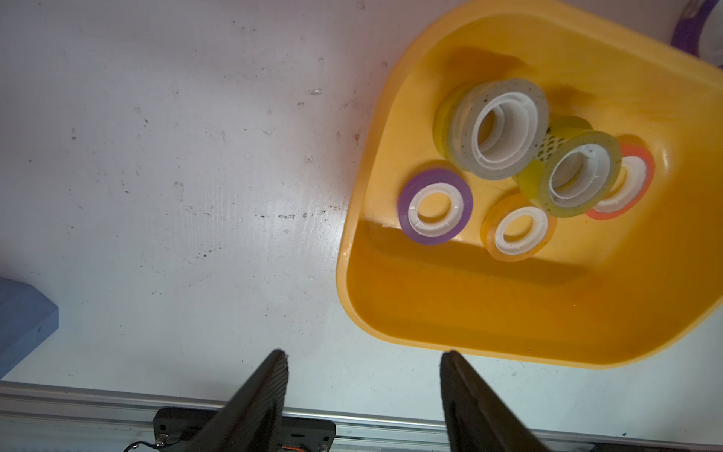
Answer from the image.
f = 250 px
> how wide would u say the purple roll at pixel (433,181) is
About 5.3cm.
> Looking at this photo, what's the depth of the purple roll at pixel (433,181)?
That's 17.1cm.
> How far is the tall yellow-green roll at pixel (568,177) from where the picture was taken?
Close to 15.8cm.
